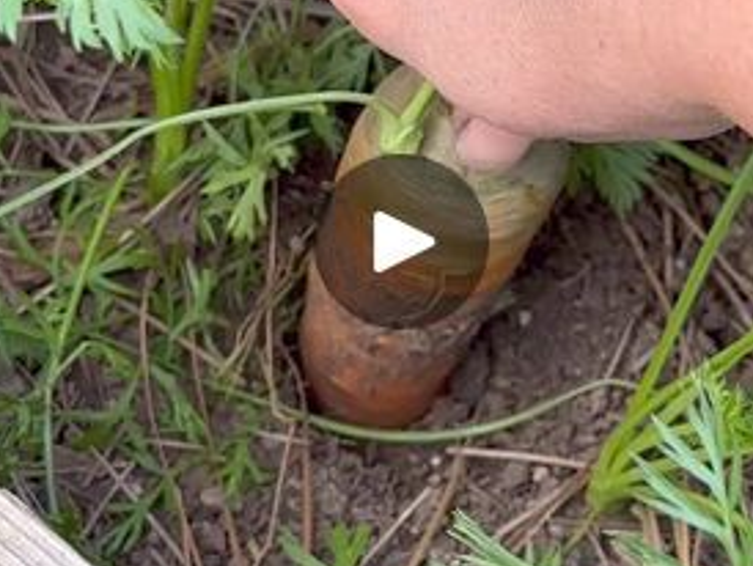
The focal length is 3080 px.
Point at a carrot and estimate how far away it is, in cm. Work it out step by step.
Position in the image: (430, 350)
Endpoints: (350, 421), (537, 144)
Apparent size = sqrt((537 - 350)**2 + (421 - 144)**2) = 334 px
Physical size ~ 8.2 cm
Depth = focal length * physical size / apparent size = 3080 * 8.2 / 334 = 75.6 cm
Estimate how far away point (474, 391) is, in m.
0.789
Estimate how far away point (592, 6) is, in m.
0.572
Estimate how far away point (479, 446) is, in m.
0.780
